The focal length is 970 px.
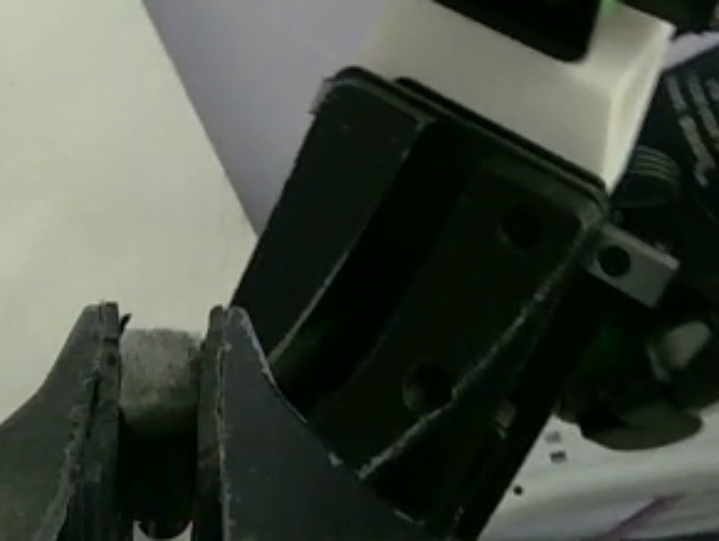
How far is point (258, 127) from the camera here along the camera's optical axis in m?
0.81

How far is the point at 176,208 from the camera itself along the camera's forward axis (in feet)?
2.28

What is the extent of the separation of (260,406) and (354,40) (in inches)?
27.36

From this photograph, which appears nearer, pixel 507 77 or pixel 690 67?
pixel 507 77

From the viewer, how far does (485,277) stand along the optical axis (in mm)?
181

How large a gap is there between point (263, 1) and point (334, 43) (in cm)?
6.9

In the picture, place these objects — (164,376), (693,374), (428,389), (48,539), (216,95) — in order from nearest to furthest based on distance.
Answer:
1. (48,539)
2. (164,376)
3. (428,389)
4. (693,374)
5. (216,95)

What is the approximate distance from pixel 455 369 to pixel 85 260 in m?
0.43

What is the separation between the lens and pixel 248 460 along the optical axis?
9.0 centimetres

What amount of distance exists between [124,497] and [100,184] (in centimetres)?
51.1

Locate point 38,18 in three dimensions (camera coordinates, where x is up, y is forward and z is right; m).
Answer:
(0.164, 0.599, -0.210)

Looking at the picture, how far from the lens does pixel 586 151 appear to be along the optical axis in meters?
0.19

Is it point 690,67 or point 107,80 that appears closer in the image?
point 690,67

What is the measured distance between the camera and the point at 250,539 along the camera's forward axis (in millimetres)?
71

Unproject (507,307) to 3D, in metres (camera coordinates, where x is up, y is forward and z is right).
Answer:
(-0.006, 0.180, 0.026)

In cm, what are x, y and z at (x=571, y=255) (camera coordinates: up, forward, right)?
(0.3, 17.9, 3.7)

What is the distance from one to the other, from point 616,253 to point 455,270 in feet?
0.12

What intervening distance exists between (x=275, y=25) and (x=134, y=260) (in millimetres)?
261

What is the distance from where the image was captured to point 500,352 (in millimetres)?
182

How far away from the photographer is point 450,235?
7.20 inches

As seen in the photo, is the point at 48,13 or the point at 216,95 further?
the point at 216,95

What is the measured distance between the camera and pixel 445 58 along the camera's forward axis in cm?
20.0

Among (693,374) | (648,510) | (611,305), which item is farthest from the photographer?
(648,510)
